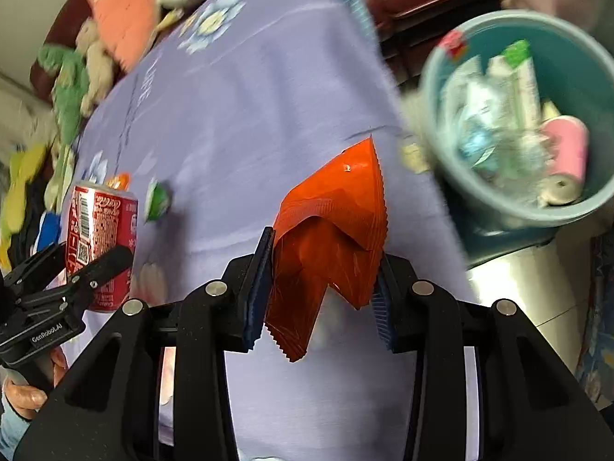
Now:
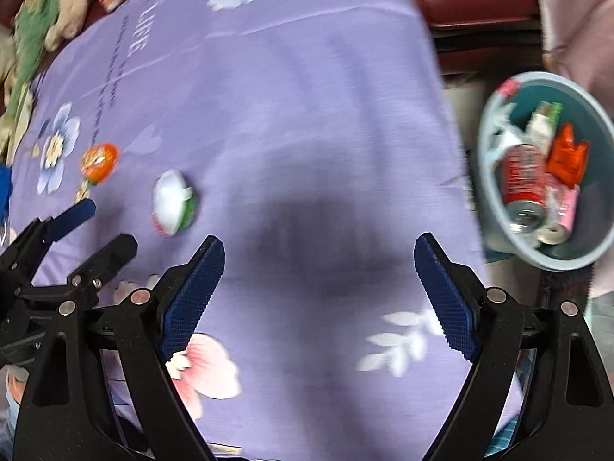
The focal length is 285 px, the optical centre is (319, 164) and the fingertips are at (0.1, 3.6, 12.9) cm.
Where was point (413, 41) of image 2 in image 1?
[330, 27]
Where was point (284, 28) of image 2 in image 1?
[235, 51]
